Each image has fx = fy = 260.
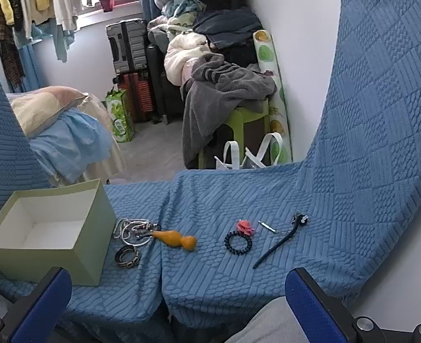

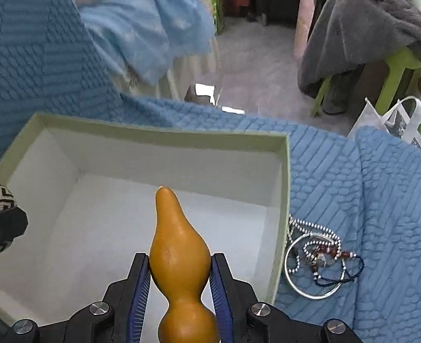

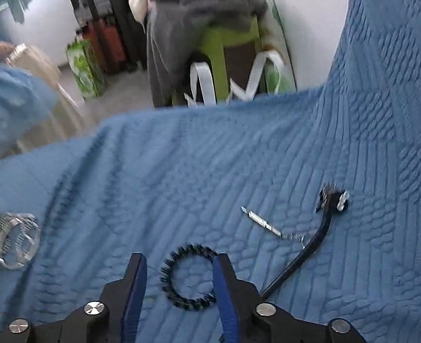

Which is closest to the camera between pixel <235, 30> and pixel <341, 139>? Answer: pixel <341, 139>
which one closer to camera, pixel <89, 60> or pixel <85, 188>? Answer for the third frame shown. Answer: pixel <85, 188>
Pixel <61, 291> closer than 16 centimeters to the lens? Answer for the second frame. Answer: no
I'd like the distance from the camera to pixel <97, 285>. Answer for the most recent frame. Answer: approximately 18.2 centimeters
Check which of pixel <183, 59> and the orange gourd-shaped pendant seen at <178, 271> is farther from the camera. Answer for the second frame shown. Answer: pixel <183, 59>
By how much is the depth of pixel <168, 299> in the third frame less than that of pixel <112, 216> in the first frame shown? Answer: 32.3 centimeters
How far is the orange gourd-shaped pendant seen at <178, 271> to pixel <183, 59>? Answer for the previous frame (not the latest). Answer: approximately 69.9 centimeters
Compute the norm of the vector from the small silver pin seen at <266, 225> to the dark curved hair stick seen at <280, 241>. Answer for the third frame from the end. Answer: approximately 4.9 centimeters
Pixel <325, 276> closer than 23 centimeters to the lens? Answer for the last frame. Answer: yes
